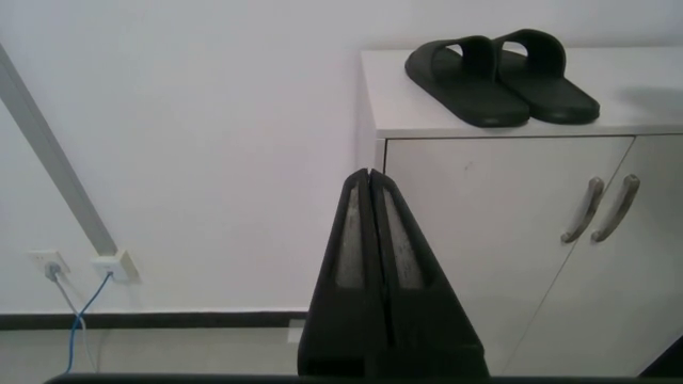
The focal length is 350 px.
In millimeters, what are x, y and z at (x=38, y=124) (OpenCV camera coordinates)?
(-560, -134, 644)

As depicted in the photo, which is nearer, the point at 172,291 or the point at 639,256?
the point at 639,256

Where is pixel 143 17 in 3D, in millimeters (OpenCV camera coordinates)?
(-312, -286, 551)

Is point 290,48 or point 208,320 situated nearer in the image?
point 290,48

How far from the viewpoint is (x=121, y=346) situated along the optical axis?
0.984m

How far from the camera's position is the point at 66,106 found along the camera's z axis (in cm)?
62.9

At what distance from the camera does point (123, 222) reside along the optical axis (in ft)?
2.581

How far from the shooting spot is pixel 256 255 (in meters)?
0.860

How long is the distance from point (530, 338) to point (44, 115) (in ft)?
3.200

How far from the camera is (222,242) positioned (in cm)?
83.3

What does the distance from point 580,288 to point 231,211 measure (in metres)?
0.667

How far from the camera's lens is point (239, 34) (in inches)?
22.53

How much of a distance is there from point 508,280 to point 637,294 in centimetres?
23.3

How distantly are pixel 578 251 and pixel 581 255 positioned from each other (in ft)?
0.040

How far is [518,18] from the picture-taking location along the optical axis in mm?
575

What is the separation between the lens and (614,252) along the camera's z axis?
474mm

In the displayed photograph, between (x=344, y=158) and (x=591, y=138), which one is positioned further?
(x=344, y=158)

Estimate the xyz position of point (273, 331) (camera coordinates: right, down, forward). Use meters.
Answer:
(-0.190, 0.398, 1.019)

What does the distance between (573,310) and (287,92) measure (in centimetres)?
60.8

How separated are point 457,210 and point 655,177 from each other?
235mm

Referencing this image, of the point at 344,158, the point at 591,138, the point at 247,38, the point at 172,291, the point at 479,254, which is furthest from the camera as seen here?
the point at 172,291

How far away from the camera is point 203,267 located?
34.74 inches

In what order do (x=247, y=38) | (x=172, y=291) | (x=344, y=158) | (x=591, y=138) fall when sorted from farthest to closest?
(x=172, y=291), (x=344, y=158), (x=247, y=38), (x=591, y=138)
